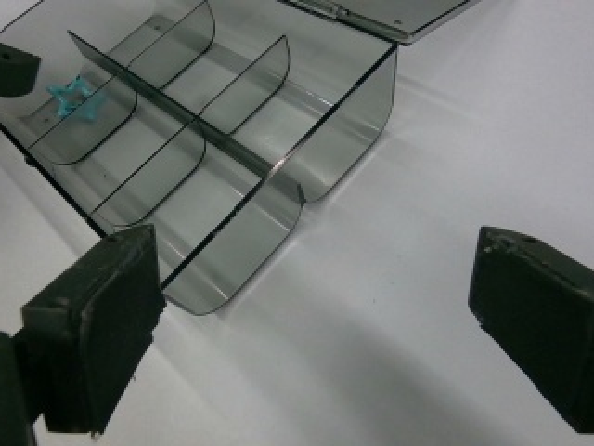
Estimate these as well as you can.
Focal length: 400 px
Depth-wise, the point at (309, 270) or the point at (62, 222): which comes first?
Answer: The point at (309, 270)
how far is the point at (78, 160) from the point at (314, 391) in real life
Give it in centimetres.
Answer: 16.6 centimetres
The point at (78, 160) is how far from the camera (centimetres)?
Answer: 20.8 centimetres
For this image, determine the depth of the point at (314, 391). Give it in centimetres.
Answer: 14.1 centimetres
